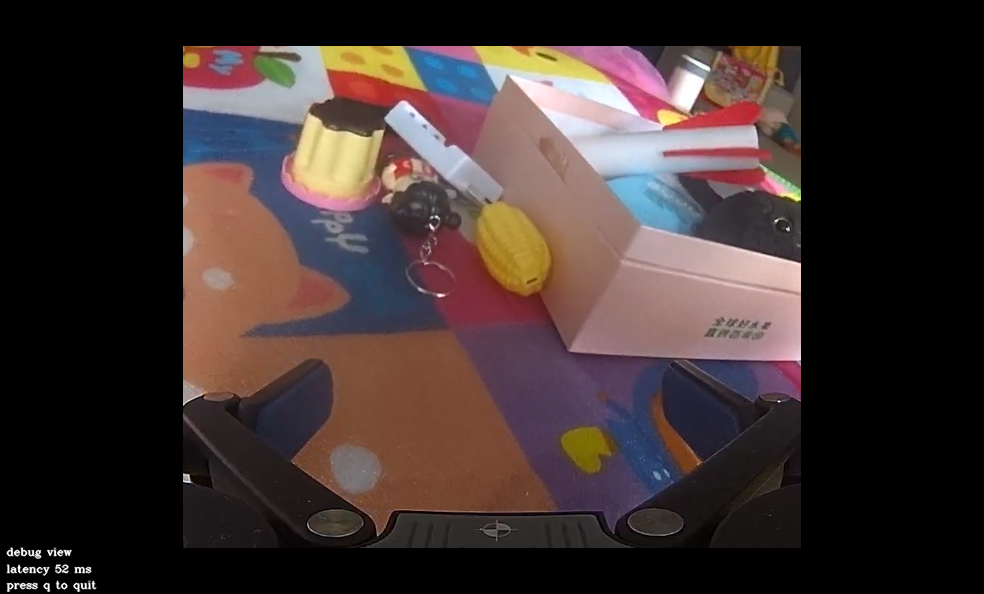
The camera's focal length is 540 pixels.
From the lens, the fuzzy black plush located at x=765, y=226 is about 29.5 cm away.
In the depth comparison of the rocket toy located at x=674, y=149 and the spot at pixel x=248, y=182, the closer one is the spot at pixel x=248, y=182.
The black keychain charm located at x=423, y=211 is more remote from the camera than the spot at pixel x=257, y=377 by 8.5 cm.
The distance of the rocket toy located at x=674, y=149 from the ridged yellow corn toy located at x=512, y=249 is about 17.9 cm.
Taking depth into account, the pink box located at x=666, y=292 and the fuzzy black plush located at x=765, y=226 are 11.3 cm apart.
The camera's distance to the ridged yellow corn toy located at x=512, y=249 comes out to 25.4 cm.
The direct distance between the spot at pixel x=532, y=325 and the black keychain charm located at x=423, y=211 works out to 7.4 cm.
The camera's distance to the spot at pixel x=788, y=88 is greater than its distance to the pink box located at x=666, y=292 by 200.7 cm.
